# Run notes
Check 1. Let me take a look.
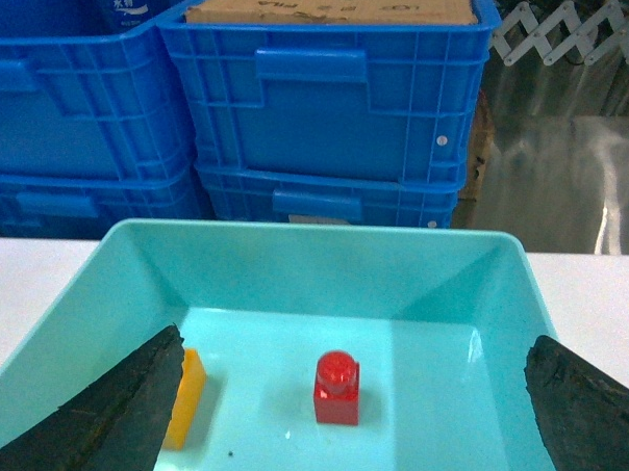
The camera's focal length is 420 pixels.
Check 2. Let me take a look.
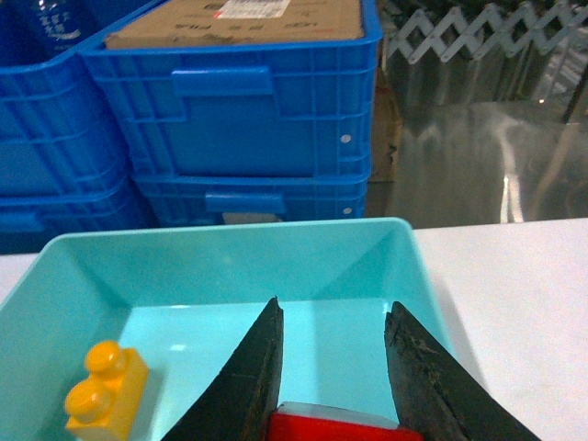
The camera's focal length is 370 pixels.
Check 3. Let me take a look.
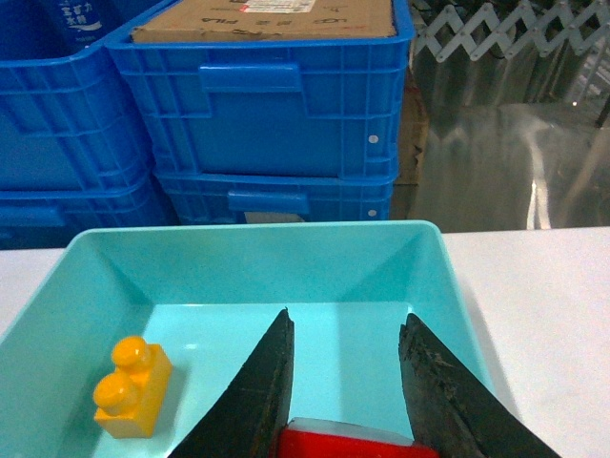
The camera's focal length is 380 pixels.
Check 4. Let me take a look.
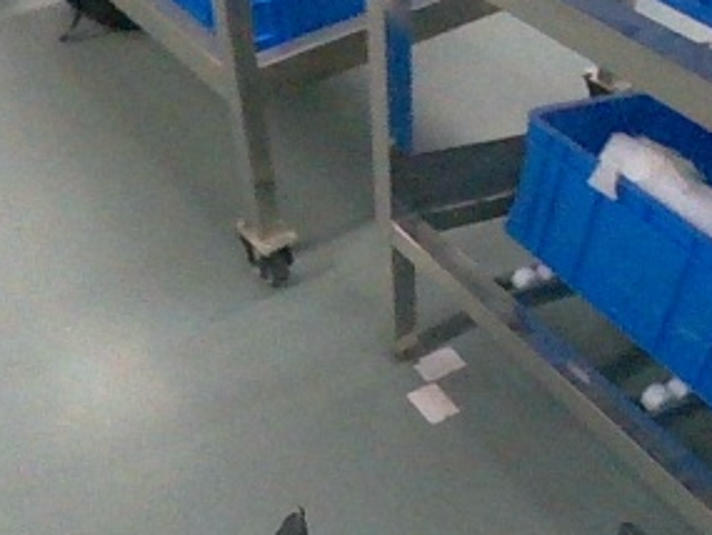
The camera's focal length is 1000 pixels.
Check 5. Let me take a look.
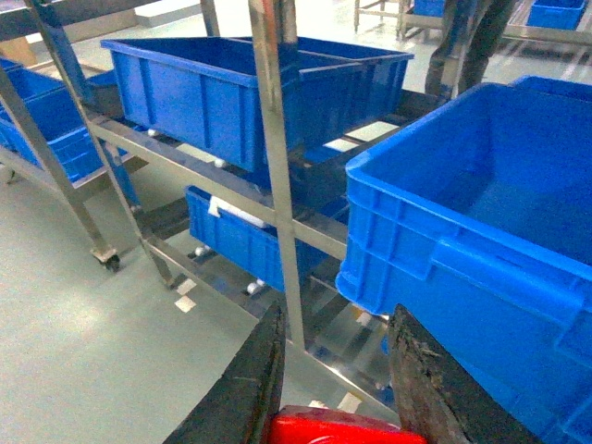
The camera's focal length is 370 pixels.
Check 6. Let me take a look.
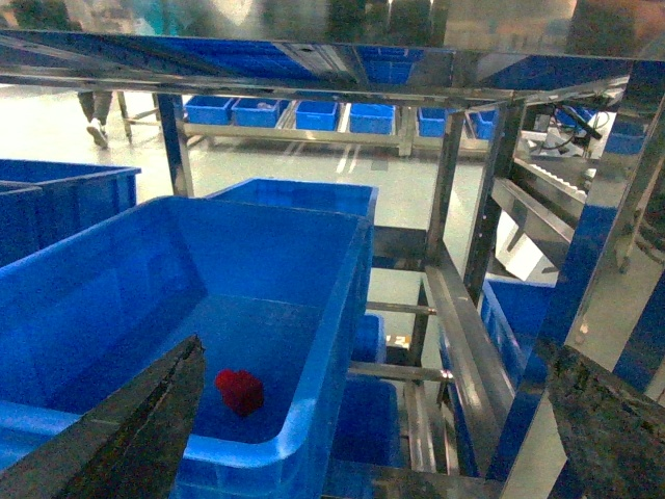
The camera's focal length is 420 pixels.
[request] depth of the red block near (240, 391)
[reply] 17.7 in
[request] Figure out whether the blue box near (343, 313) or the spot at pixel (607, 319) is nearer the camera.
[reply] the spot at pixel (607, 319)
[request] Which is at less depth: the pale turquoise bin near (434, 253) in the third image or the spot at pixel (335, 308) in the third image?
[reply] the pale turquoise bin near (434, 253) in the third image
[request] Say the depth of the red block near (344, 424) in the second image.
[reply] 2.7 in
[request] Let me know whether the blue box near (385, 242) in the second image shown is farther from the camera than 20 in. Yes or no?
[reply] no
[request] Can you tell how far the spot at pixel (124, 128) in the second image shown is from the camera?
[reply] 17.4 in
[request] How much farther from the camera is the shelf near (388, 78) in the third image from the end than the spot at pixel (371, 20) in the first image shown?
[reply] 30.8 in
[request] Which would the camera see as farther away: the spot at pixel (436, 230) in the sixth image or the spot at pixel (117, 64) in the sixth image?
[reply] the spot at pixel (436, 230) in the sixth image
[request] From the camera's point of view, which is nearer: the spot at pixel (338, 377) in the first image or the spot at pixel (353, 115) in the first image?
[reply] the spot at pixel (338, 377) in the first image
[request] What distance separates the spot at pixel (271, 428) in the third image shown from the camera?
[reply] 2.8 in
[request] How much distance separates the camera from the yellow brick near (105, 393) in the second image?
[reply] 10.4 in
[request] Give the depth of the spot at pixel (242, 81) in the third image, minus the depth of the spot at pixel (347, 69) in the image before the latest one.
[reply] -15.8 in
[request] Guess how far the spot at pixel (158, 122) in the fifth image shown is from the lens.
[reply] 32.1 in
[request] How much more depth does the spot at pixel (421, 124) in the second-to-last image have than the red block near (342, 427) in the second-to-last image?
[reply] 14.9 in
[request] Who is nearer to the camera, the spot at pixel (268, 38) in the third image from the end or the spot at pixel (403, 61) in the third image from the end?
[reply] the spot at pixel (403, 61) in the third image from the end
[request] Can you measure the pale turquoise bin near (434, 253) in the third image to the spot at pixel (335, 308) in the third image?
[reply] 4.6 in
